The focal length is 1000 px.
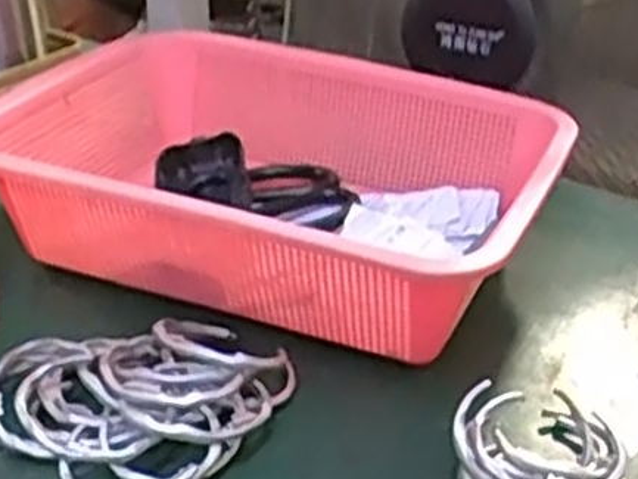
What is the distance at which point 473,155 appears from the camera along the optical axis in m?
0.618

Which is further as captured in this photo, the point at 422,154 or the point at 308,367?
the point at 422,154

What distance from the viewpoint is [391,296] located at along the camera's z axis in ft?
1.533

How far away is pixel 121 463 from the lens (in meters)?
0.425

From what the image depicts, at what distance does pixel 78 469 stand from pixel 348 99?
1.034ft

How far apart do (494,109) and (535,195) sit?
4.98 inches

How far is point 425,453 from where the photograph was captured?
450mm

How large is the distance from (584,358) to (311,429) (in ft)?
0.491

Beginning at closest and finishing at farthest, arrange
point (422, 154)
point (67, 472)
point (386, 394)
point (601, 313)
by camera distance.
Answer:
1. point (67, 472)
2. point (386, 394)
3. point (601, 313)
4. point (422, 154)

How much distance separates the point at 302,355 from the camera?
503 millimetres

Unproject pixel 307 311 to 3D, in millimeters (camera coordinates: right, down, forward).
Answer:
(-6, 37, 505)

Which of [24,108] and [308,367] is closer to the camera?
[308,367]

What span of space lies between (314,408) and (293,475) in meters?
0.044

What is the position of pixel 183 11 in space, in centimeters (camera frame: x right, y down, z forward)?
(-8.8, -15.0, 68.7)

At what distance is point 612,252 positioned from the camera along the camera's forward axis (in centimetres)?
60.8

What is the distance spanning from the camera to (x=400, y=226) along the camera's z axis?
0.560 m

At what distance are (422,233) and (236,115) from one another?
0.183m

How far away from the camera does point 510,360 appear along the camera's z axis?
0.521m

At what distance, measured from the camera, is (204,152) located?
0.605 m

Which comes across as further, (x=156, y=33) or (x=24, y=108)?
(x=156, y=33)

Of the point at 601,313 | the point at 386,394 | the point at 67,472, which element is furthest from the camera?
the point at 601,313

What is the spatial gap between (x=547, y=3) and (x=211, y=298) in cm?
35.4

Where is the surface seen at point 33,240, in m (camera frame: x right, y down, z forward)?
(-0.152, 0.002, 0.557)
